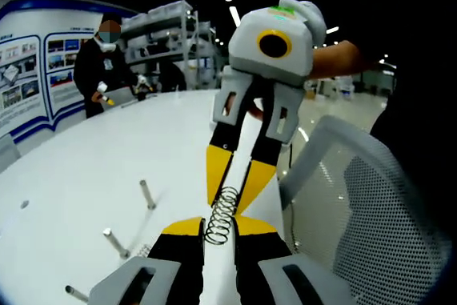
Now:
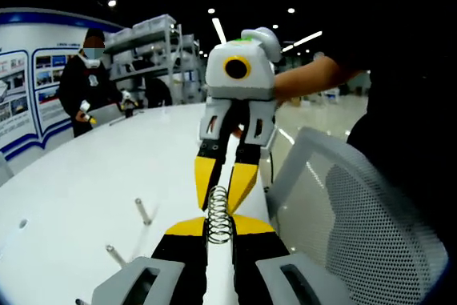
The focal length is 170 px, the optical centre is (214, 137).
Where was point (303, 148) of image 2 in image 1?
[324, 137]
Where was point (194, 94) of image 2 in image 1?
[209, 80]
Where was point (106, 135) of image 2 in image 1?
[117, 118]
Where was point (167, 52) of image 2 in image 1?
[183, 38]
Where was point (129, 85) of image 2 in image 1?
[143, 69]
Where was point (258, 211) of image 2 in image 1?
[270, 202]
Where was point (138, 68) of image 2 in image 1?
[153, 53]
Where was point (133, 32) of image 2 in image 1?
[148, 17]
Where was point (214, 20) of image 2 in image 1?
[231, 8]
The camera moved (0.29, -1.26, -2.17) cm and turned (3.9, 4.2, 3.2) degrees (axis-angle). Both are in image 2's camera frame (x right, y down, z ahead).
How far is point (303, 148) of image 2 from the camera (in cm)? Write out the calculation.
Same point in image 1: (324, 137)
Lens distortion: too large to triangulate
Estimated depth ≈ 27.0 cm
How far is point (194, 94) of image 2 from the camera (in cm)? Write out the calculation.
Same point in image 1: (209, 80)
Lens distortion: small
Without the rotation = (209, 80) rotated by (-3.9, -4.2, -3.2) degrees = (194, 93)
Parallax in y = 93 - 94 = -1 px, too small to triangulate
Estimated depth ≈ 300.7 cm
